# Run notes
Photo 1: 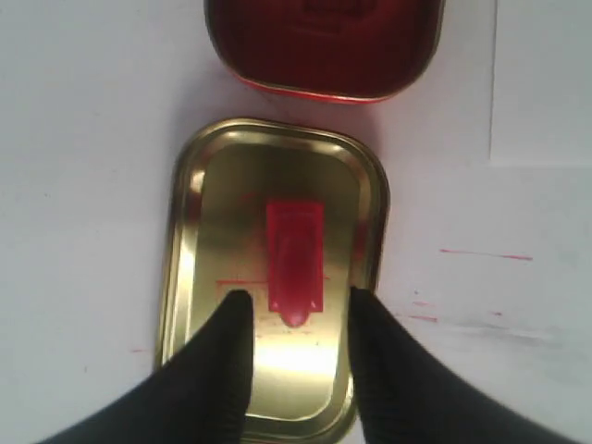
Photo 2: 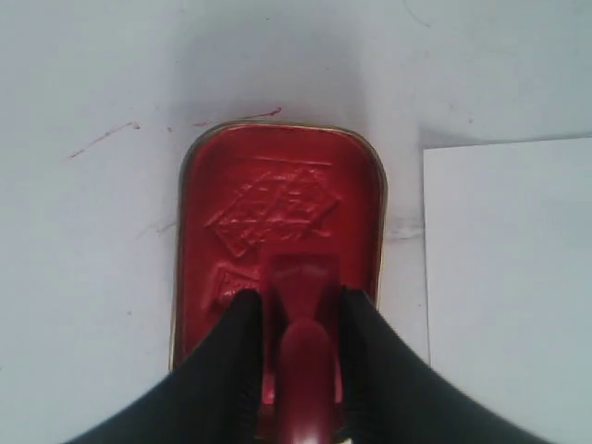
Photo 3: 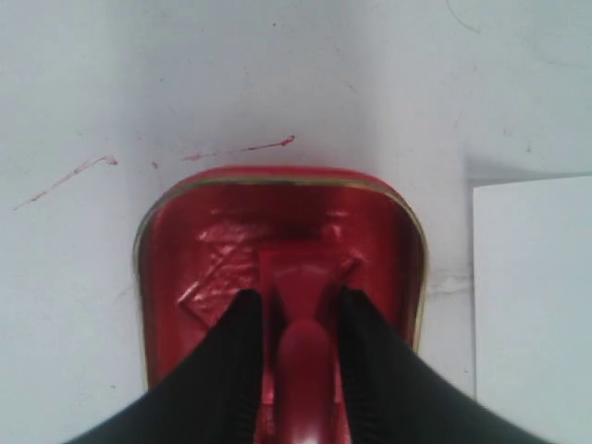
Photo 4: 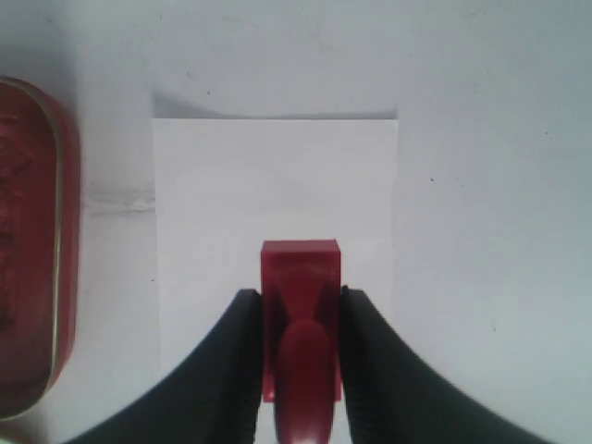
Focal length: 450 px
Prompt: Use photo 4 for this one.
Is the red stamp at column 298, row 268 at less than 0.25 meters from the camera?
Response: yes

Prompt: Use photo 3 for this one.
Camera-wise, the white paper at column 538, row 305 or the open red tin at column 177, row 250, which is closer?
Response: open red tin

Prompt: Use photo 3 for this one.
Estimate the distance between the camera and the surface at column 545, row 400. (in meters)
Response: 0.173

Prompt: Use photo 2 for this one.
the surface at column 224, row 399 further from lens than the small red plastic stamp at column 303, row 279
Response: no

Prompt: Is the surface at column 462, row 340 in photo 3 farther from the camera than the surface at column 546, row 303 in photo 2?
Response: no

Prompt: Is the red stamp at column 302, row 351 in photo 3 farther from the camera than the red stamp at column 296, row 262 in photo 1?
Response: no

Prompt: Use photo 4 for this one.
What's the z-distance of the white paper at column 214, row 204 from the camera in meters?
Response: 0.199

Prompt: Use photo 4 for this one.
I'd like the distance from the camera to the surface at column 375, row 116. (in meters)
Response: 0.199

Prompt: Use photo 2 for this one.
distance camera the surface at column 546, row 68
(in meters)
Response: 0.201

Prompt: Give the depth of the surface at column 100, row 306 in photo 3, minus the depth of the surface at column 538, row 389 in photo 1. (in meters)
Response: -0.034

